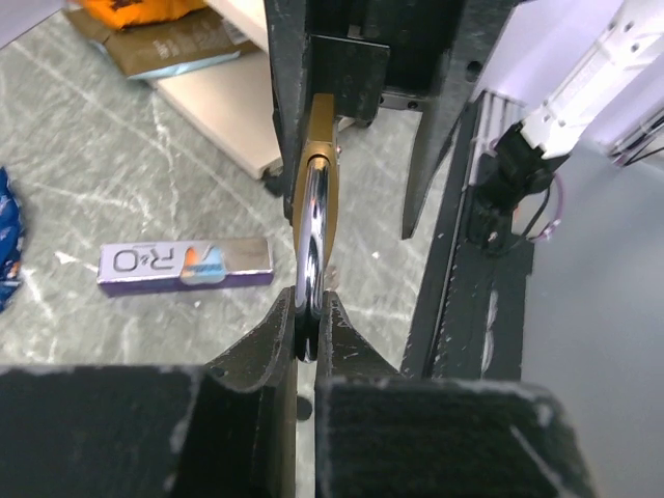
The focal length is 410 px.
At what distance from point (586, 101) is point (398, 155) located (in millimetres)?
282

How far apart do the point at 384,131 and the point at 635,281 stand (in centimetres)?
48.0

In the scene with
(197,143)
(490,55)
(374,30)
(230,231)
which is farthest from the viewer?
(197,143)

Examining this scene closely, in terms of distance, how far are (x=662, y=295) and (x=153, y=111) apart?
85.5 centimetres

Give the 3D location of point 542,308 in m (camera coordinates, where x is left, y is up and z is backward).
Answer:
(-0.305, -0.082, -0.582)

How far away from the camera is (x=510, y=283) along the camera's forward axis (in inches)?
23.28

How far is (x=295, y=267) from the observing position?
0.531 metres

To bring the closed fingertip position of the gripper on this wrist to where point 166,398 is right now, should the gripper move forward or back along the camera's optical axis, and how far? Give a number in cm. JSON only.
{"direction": "back", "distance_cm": 11.5}

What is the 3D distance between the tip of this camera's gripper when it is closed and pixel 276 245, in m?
0.397

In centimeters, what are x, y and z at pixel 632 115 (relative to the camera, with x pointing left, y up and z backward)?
(-57.3, 25.8, -76.3)

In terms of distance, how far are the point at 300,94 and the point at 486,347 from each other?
456 mm

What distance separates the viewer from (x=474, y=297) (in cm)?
56.7

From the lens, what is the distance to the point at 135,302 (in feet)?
1.515

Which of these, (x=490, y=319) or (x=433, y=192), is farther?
(x=433, y=192)

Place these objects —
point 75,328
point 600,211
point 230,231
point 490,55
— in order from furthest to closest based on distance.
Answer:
point 600,211 > point 230,231 > point 75,328 > point 490,55

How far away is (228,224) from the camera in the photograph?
539 millimetres

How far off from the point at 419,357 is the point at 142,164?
0.451 m

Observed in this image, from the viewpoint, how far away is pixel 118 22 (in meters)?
0.577

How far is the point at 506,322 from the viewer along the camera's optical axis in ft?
1.828

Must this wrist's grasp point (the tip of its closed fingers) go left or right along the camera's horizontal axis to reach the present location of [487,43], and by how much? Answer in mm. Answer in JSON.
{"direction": "right", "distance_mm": 71}

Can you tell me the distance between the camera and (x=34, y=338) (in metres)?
0.420

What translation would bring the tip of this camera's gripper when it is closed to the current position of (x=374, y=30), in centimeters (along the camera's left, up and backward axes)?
(-2.6, 12.2, -4.1)

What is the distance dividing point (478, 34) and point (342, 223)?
1.385 ft

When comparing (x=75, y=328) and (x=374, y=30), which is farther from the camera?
(x=75, y=328)

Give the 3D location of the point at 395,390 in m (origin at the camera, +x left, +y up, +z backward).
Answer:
(-0.006, -0.012, -0.034)

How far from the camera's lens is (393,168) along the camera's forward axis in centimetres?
65.8

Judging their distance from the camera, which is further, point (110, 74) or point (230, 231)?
point (110, 74)
